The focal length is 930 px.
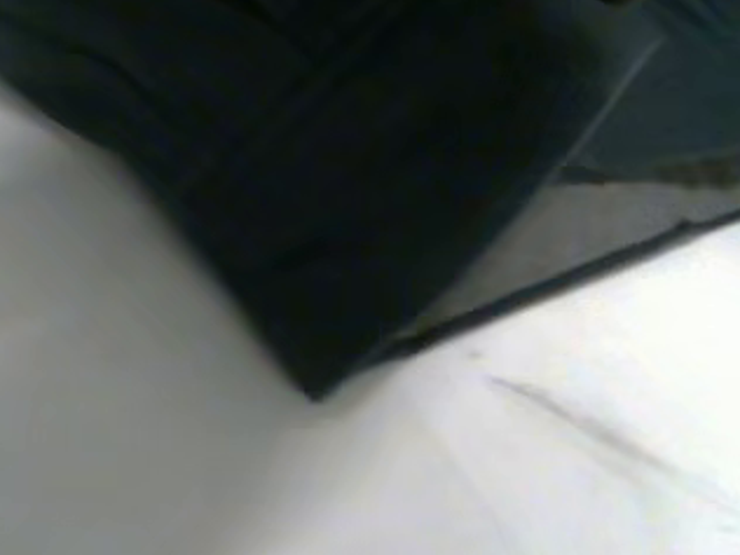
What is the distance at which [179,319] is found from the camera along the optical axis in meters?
0.155

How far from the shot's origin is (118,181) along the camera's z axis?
163 mm

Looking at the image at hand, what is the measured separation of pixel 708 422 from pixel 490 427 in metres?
0.068

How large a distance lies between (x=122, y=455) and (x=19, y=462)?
0.015 metres

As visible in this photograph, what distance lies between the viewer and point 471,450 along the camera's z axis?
0.177m

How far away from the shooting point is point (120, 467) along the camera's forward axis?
0.134 metres

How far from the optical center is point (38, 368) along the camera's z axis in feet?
0.443

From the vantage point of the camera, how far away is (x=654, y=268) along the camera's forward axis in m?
0.254

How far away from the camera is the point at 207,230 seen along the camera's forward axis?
0.164 m

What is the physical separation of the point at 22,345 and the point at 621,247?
163 mm

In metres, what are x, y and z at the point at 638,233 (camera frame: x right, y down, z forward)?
(0.070, -0.012, 0.253)

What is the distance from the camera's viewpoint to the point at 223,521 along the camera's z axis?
139 millimetres

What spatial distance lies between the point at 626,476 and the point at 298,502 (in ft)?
0.257

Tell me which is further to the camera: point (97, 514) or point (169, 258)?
point (169, 258)

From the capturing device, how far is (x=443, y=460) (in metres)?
0.171

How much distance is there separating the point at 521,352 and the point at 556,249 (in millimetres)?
33

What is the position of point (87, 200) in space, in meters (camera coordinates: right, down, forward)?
(-0.049, -0.013, 0.157)

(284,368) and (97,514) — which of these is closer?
(97,514)

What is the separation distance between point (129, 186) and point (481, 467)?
3.20 inches

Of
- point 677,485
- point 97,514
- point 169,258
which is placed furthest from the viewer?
point 677,485

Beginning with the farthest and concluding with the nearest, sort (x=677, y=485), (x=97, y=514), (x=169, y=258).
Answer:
(x=677, y=485) > (x=169, y=258) > (x=97, y=514)

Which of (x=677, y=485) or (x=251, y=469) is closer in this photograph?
(x=251, y=469)

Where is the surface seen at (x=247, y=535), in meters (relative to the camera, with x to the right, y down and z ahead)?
(-0.018, 0.038, 0.140)
